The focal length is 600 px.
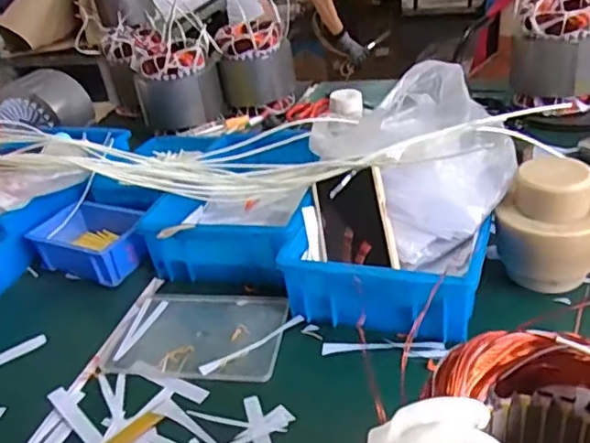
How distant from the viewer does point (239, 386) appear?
585mm

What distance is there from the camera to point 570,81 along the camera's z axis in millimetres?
983

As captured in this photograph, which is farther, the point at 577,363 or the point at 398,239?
the point at 398,239

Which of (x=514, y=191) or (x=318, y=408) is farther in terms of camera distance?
(x=514, y=191)

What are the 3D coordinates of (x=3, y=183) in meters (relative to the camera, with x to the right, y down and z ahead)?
(-0.376, -0.049, 0.778)

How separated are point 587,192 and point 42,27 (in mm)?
1466

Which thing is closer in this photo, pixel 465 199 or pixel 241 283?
pixel 465 199

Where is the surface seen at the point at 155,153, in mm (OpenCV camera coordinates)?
(-239, -117, 1030)

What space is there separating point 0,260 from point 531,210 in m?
0.63

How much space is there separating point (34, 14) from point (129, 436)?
4.478ft

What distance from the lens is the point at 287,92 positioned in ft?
4.13

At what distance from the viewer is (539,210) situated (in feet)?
2.00

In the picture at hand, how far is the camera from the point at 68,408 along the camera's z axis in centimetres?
58.4

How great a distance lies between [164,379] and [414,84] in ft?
1.38

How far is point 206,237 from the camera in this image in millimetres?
684

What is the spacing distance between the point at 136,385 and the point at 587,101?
857 millimetres

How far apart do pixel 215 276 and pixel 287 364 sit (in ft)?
0.55

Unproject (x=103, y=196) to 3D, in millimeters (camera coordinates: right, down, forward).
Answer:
(-276, -36, 873)

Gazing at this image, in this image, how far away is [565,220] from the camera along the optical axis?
23.72 inches

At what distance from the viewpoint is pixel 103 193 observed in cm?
87.2

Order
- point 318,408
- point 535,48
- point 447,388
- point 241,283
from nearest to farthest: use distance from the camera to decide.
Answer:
point 447,388 < point 318,408 < point 241,283 < point 535,48

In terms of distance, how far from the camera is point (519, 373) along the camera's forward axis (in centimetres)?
35.1

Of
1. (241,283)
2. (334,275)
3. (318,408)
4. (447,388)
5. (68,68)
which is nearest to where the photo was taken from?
(447,388)
